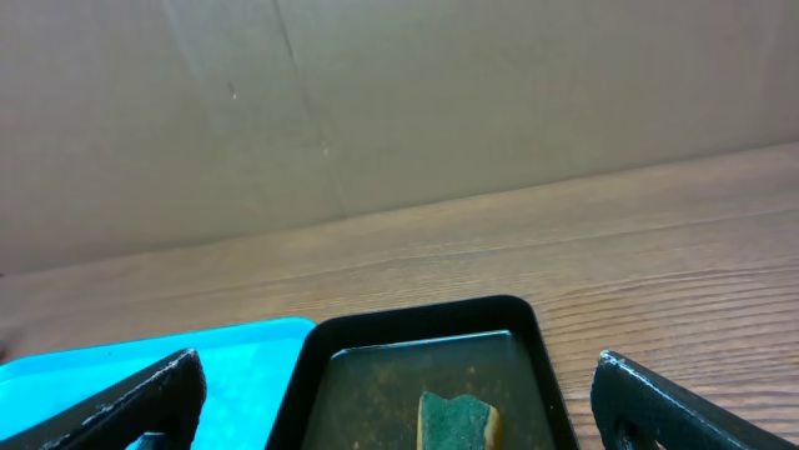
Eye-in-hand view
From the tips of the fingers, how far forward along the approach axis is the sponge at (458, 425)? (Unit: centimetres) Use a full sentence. To be level with the sponge at (458, 425), the gripper must still advance 10.3 centimetres.
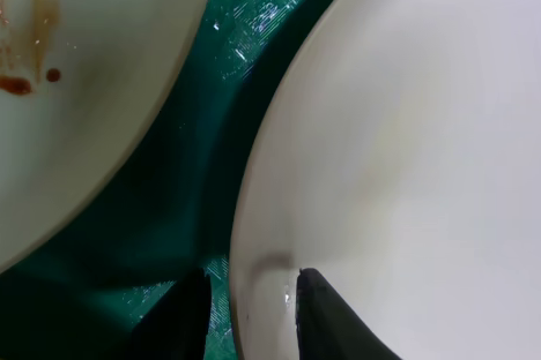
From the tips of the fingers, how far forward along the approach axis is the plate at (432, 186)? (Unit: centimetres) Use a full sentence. To be level with the plate at (432, 186), the gripper must still advance 3.2 centimetres.
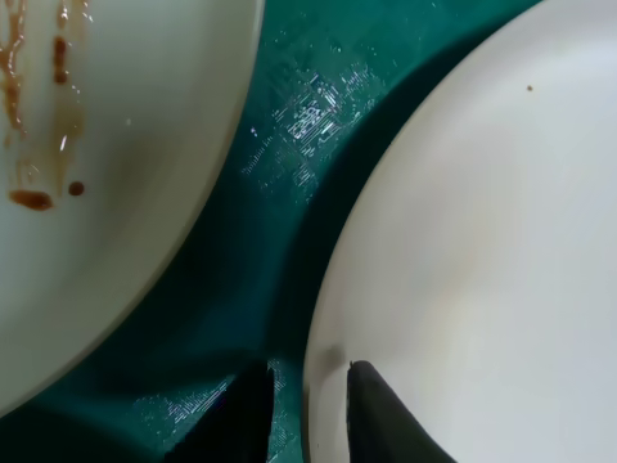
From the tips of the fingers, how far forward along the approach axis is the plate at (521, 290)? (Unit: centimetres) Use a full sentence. To be level with the plate at (521, 290), the gripper must still advance 2.3 centimetres.
